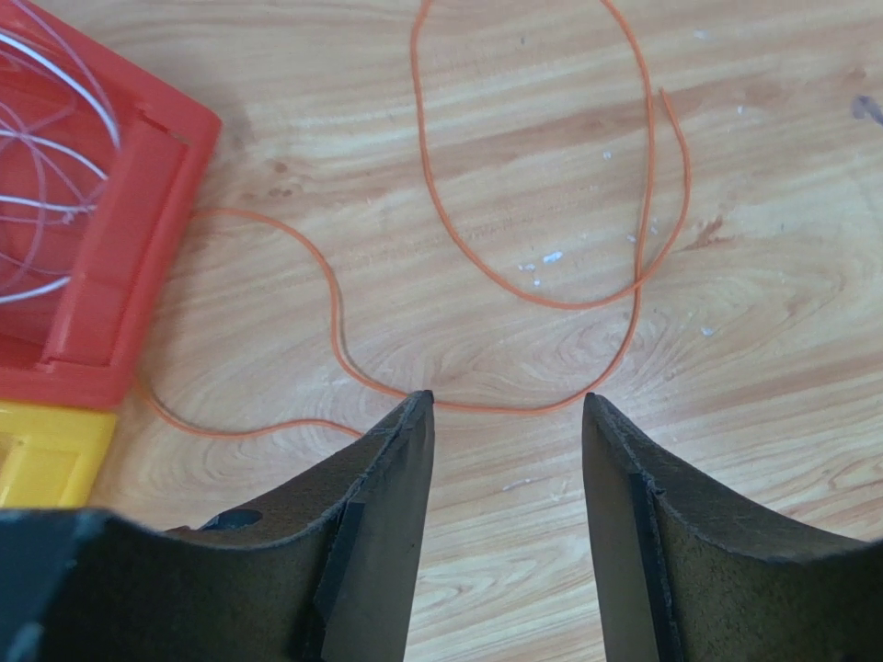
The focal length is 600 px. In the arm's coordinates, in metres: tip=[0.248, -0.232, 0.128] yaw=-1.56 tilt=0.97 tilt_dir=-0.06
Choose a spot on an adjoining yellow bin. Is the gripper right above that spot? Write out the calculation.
Adjoining yellow bin: at (42, 442)
Going straight down, the gripper lands at: (482, 401)
Error right in the image ≈ -0.156 m
Error up in the image ≈ -0.014 m
Image right, in the arm's axes = (cos(yaw), sin(yaw)) = (cos(-1.56), sin(-1.56)) = (0.011, -1.000)
Image up, in the arm's axes = (-sin(yaw), cos(yaw)) = (1.000, 0.011)
Move = error right × image right + error up × image up = -0.156 × (0.011, -1.000) + (-0.014) × (1.000, 0.011) = (-0.016, 0.156) m
Goal = tip + move = (0.248, -0.232) + (-0.016, 0.156) = (0.232, -0.076) m
Distance to move = √((-0.016)² + 0.156²) = 0.157 m
Lined up (within 0.02 m)? 0.157 ≥ 0.02, so no
